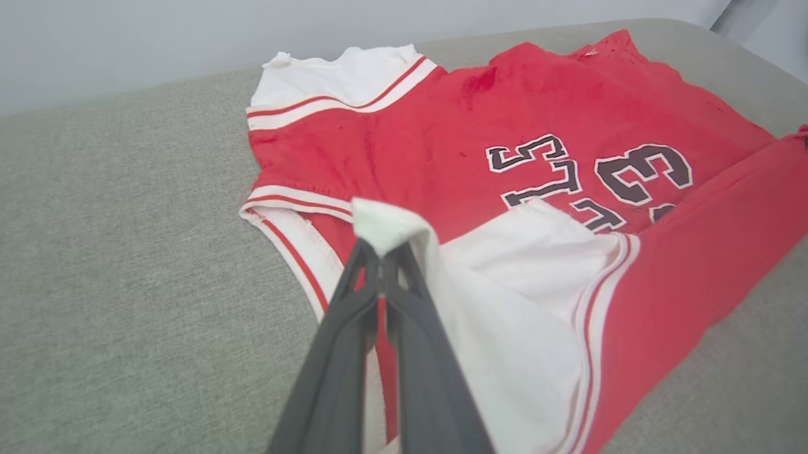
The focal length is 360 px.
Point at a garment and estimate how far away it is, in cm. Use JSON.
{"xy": [614, 203], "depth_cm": 23.6}
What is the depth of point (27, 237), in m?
0.190
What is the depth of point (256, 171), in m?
0.230
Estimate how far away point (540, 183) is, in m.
0.238
